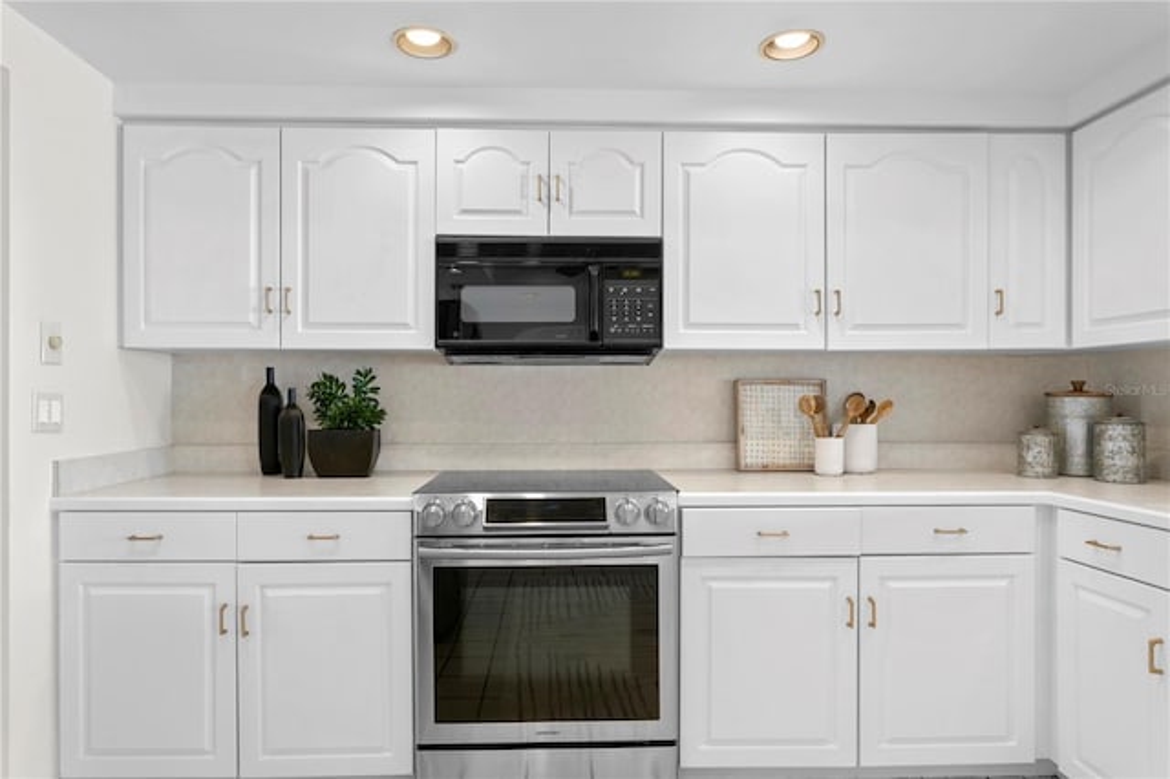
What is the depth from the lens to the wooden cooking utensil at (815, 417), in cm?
265.0
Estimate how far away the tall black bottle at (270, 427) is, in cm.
255.5
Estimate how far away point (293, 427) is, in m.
2.49
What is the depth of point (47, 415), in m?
1.99
